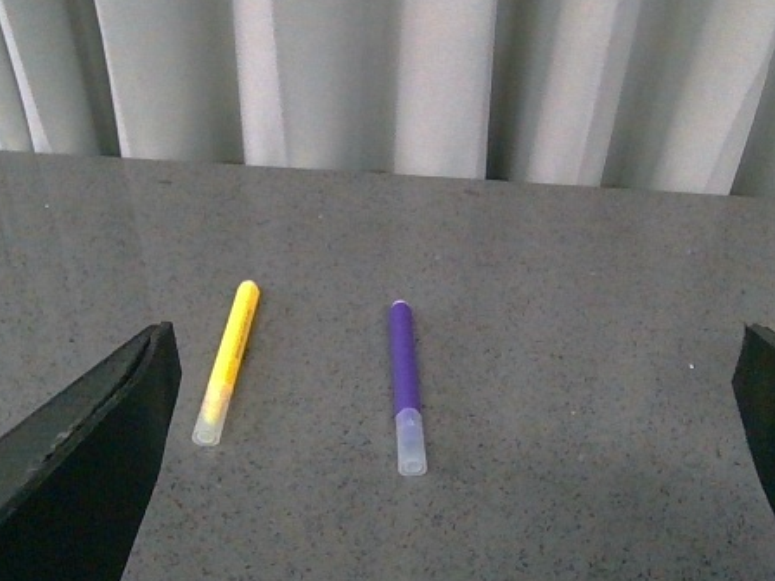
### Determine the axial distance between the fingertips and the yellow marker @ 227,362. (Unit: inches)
It's 9.7 in.

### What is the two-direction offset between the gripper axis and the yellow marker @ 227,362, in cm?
It's 10.8 cm left and 23.0 cm down in the gripper's frame.

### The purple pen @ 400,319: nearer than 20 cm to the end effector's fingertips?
No.

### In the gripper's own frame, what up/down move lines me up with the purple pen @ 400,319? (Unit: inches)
The up/down offset of the purple pen @ 400,319 from the tool axis, in the tool frame, is 9.1 in down.

